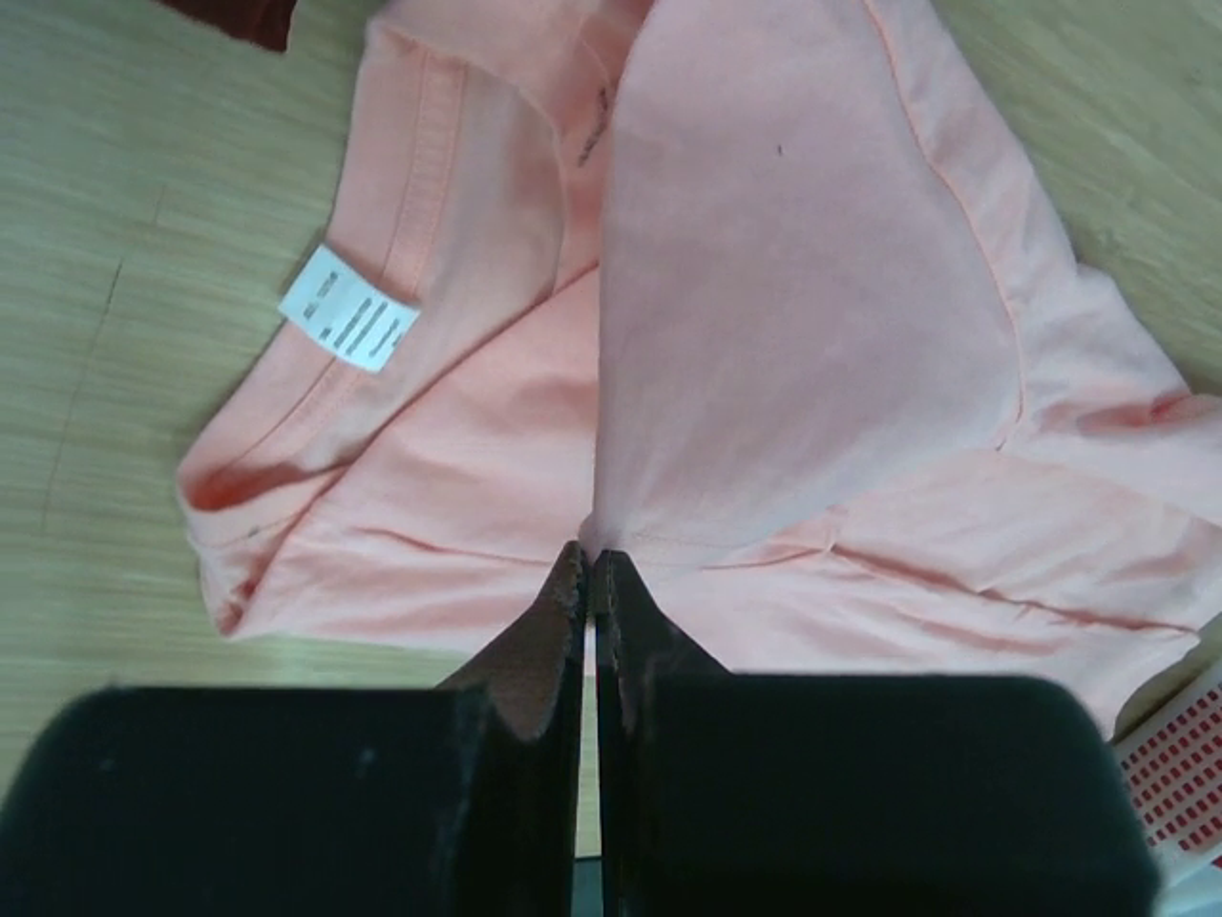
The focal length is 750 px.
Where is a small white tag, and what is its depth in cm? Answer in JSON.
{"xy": [333, 304], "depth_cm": 21.4}
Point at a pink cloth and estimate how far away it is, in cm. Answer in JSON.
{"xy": [902, 444], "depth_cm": 29.5}
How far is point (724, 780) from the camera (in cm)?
3.1
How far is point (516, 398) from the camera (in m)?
0.26
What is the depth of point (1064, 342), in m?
0.31
